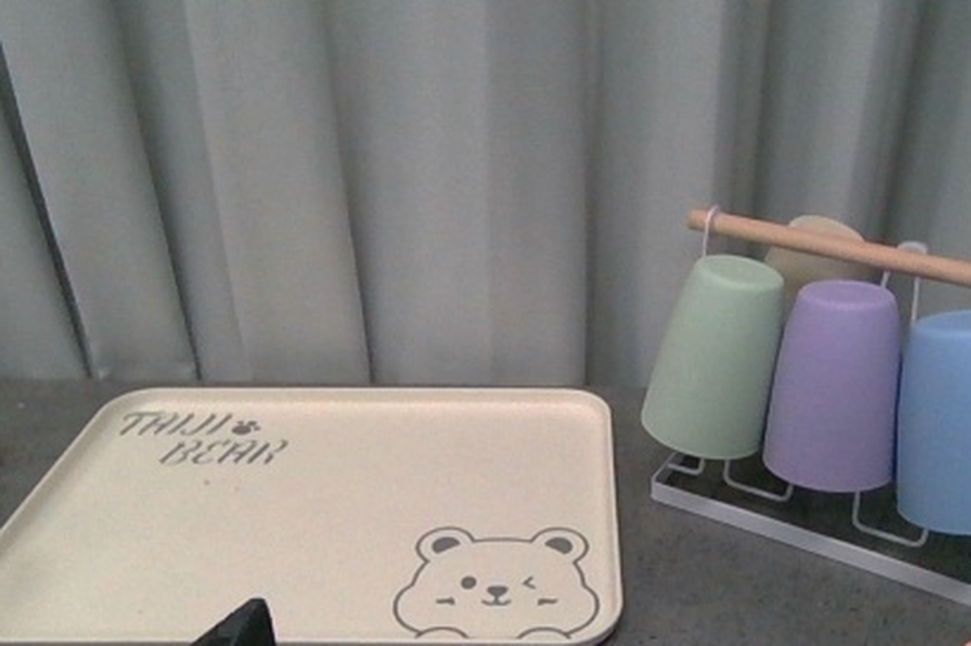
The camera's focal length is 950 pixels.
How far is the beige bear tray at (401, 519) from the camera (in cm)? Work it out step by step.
Physical span ~ 38.9 cm
Edges: (10, 520), (614, 520)
Apparent span = 614 - 10 = 604 px
Distance = focal length * physical span / apparent span = 950 * 38.9 / 604 = 61.2 cm
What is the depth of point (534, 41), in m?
0.642
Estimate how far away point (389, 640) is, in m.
0.512
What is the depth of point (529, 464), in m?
0.670
